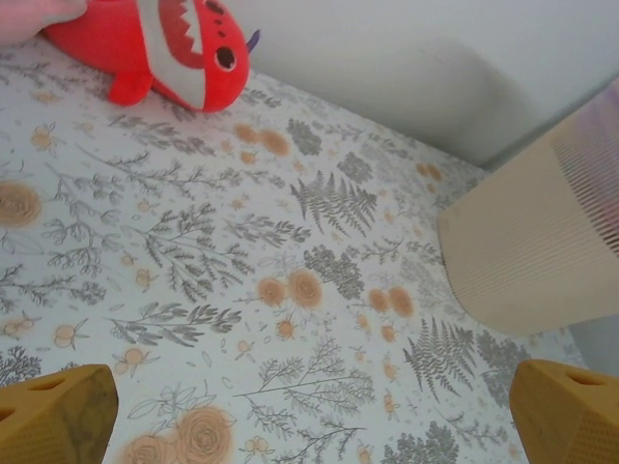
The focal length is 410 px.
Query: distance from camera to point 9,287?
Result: 26.6 centimeters
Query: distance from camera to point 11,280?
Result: 26.9 centimeters
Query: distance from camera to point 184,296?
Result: 33.7 centimeters
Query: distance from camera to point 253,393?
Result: 33.2 centimeters
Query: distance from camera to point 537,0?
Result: 61.7 centimeters
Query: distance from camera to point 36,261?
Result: 28.3 centimeters
